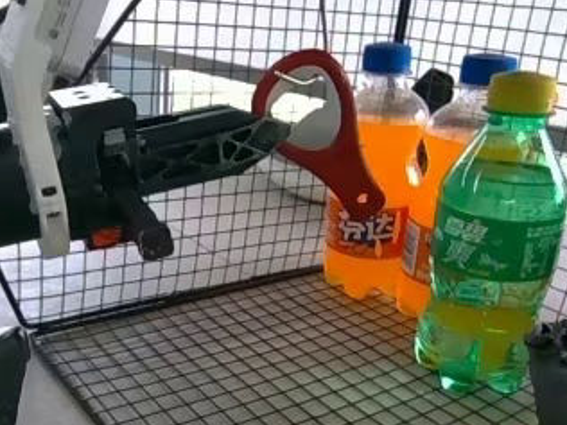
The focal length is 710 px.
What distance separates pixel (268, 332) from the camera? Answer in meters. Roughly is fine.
0.41 meters
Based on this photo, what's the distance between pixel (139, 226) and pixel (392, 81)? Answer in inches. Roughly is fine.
9 inches
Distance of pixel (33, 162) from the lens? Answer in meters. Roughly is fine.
0.24 meters
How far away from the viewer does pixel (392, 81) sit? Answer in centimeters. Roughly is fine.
44 centimeters
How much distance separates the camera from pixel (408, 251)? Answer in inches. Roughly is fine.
16 inches
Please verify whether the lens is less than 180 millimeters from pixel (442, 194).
No
